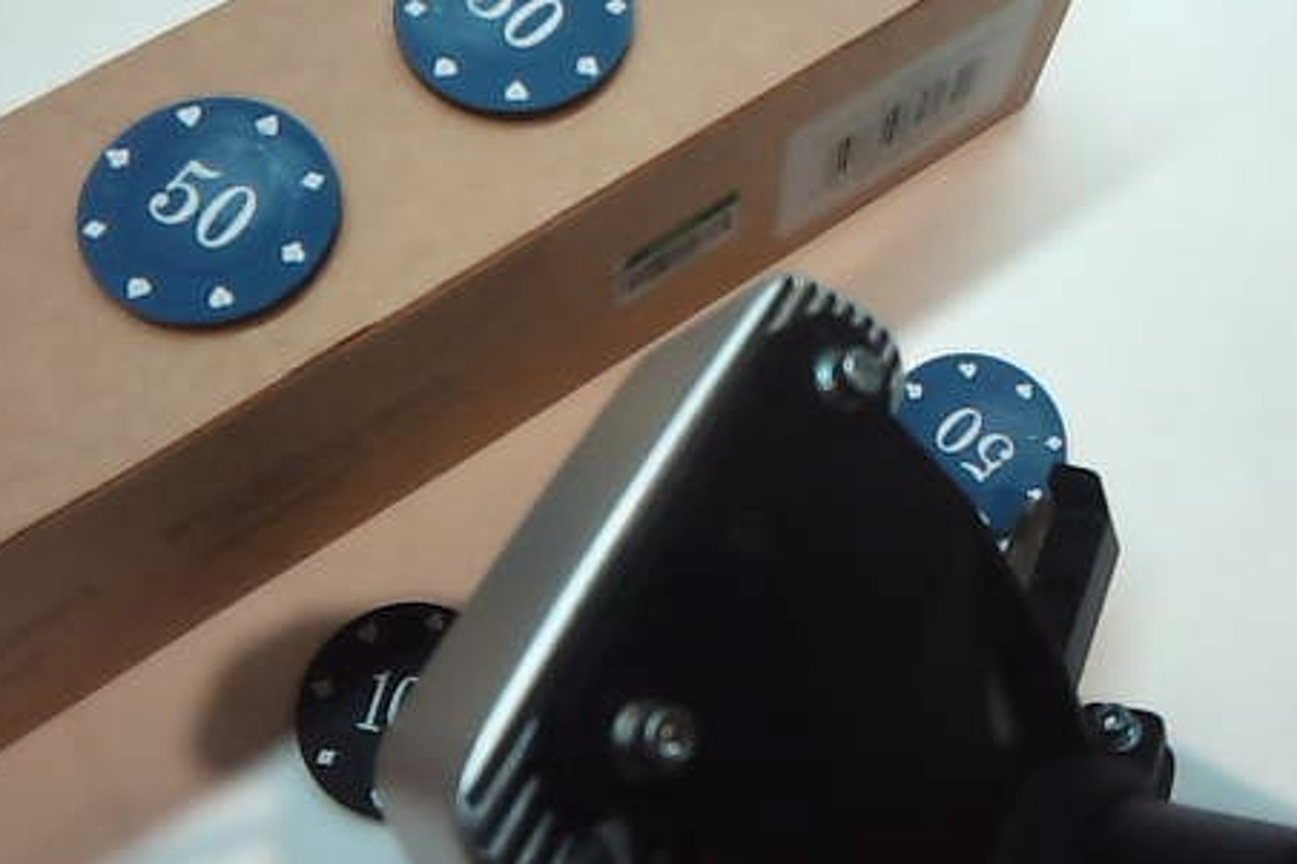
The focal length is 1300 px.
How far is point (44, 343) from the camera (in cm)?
19.4
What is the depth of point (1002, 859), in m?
0.141
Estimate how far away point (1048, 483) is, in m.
0.242
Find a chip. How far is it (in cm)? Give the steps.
Location: (517, 4)
Edge pixels: (394, 12), (632, 12)
Span in pixels = 632 - 394 = 238 px
True span ~ 3.9 cm
Distance = focal length * true span / span in pixels = 1300 * 3.9 / 238 = 21.3 cm
